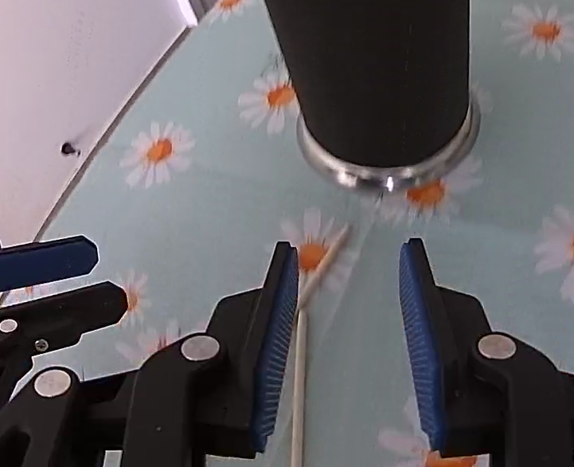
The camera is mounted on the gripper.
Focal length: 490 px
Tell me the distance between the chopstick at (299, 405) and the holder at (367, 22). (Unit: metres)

0.184 metres.

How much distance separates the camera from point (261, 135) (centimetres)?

33.3 centimetres.

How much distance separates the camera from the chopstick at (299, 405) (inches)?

9.3 inches.

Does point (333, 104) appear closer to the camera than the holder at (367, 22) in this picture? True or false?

False.

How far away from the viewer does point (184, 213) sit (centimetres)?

31.7 centimetres.

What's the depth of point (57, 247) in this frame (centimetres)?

19.8 centimetres.

